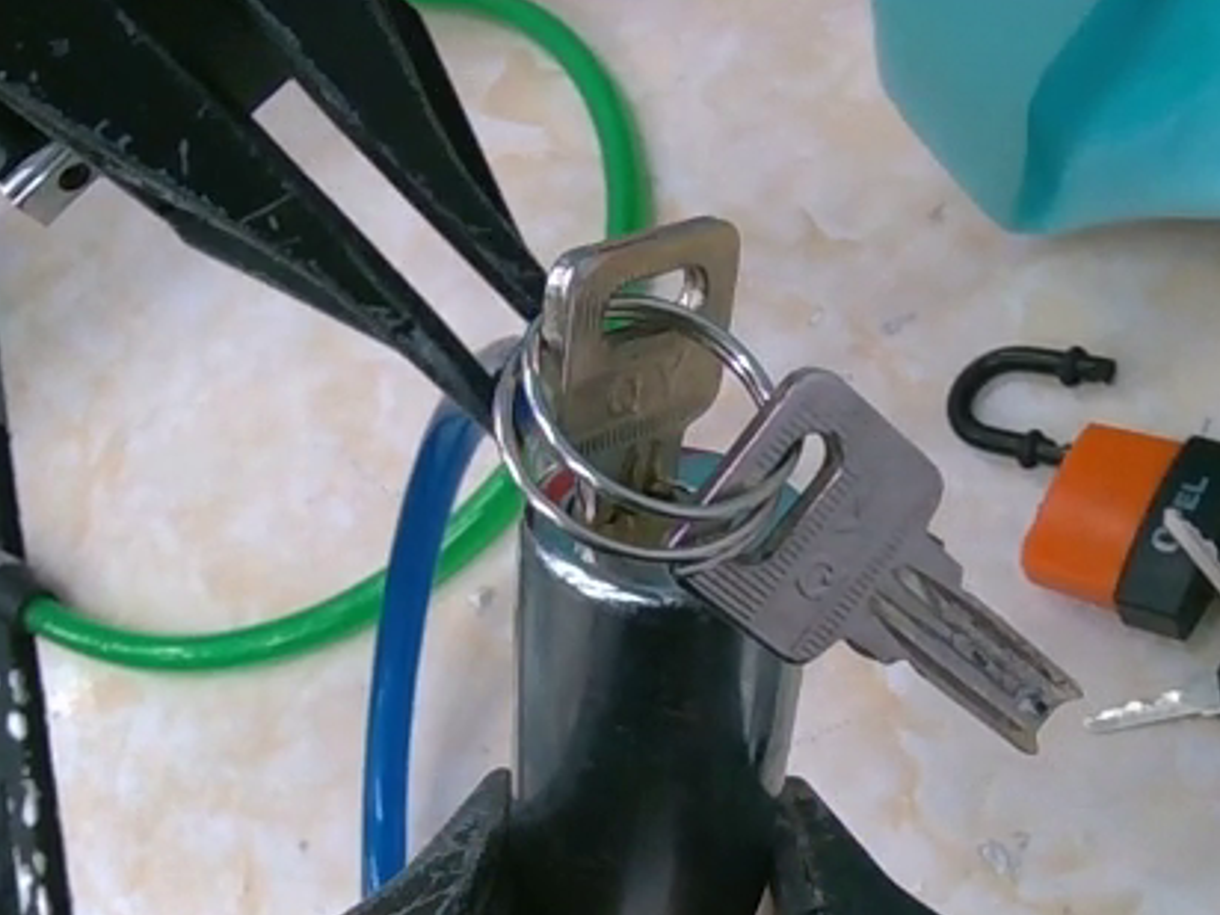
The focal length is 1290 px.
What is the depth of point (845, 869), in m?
0.111
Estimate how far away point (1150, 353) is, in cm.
33.4
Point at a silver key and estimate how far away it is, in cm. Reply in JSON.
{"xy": [635, 374], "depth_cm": 9.6}
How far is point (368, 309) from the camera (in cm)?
18.5
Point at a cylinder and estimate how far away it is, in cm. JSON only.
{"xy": [652, 694], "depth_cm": 10.2}
